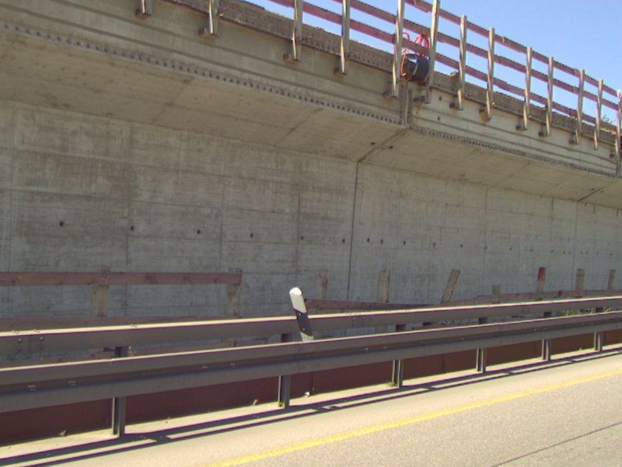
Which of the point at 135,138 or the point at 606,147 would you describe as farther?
the point at 606,147

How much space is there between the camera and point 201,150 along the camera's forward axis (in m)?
10.8

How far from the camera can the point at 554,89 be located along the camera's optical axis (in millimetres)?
16824

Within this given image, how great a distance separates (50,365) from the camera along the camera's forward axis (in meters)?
7.32

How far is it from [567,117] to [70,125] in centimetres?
1277

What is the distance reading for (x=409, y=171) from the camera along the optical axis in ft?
48.7

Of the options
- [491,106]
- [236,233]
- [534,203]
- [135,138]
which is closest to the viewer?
[135,138]

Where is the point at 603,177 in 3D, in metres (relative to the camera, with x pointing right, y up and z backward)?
(7.70, 1.41, -19.84)

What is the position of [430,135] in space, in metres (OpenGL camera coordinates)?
(2.21, 1.77, -13.68)

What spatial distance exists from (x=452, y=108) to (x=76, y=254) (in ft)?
26.3

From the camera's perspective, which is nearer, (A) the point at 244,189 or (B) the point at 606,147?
(A) the point at 244,189

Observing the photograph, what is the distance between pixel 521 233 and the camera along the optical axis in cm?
1841

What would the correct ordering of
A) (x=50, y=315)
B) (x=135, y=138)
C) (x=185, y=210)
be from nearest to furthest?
(x=50, y=315), (x=135, y=138), (x=185, y=210)

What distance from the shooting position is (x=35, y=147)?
8.79 meters

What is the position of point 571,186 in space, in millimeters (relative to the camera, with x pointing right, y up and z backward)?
(6870, 1191, -19725)

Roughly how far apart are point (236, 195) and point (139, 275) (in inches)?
136

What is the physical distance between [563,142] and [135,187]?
37.8ft

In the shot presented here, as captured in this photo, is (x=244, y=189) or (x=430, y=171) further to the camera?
(x=430, y=171)

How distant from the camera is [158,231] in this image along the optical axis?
401 inches

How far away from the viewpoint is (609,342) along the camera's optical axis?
15132 mm

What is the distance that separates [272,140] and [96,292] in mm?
3979

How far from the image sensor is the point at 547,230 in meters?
19.5

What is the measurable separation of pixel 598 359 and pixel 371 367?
4.28 metres
